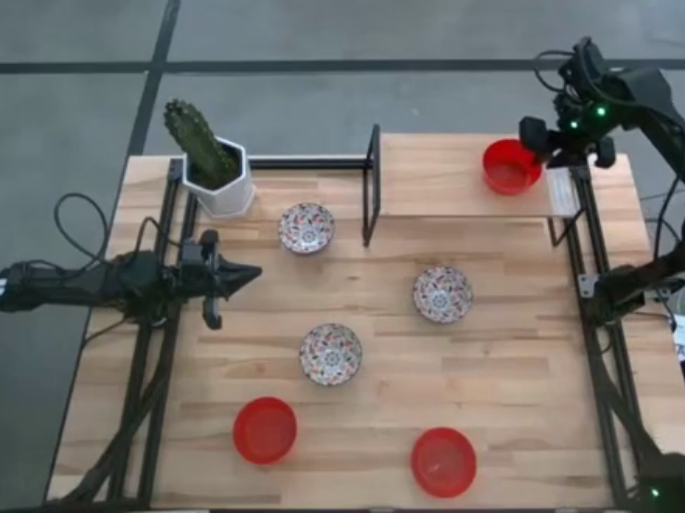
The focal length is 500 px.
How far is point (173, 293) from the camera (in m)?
0.85
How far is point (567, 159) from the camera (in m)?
0.91
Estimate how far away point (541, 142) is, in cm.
84.0
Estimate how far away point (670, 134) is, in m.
0.67
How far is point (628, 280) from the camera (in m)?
0.87
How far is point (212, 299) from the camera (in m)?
0.82
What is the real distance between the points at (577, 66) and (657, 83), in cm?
13.0
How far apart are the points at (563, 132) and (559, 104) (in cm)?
5.1
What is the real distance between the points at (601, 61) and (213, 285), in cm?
72.9
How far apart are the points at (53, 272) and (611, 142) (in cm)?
101.2
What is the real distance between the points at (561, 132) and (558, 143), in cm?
2.0
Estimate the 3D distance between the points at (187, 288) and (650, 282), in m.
0.78
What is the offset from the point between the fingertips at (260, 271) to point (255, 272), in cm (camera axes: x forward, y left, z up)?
-1.0, 0.6, -0.2
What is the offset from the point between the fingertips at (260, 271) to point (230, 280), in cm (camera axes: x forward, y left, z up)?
-3.1, 4.5, -1.4
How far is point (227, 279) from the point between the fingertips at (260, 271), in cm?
6.1
